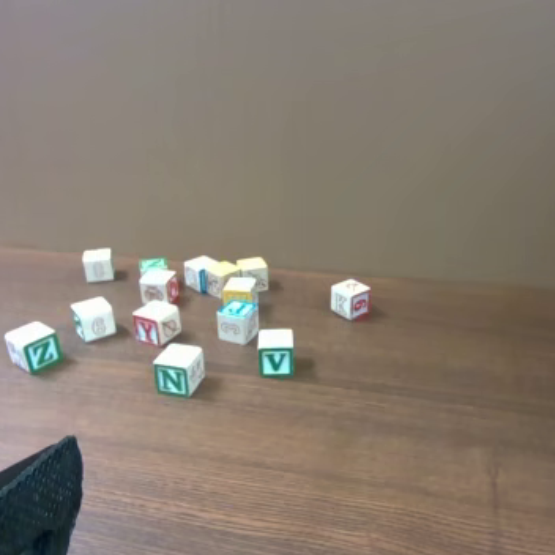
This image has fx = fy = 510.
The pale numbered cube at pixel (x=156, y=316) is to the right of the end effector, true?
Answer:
nope
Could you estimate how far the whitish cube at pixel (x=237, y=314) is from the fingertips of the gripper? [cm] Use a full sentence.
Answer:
The distance from the fingertips to the whitish cube at pixel (x=237, y=314) is 39.7 cm.
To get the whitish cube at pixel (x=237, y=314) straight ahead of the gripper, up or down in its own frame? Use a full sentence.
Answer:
For pointing at the whitish cube at pixel (x=237, y=314), the required vertical shift in gripper coordinates is down.
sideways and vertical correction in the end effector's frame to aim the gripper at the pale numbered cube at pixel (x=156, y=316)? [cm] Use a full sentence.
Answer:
The alignment correction needed for the pale numbered cube at pixel (x=156, y=316) in the tool frame is 16.3 cm to the left and 15.5 cm down.
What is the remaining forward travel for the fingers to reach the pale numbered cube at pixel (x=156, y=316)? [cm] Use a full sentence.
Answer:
The axial distance from the jaws to the pale numbered cube at pixel (x=156, y=316) is 34.8 cm.
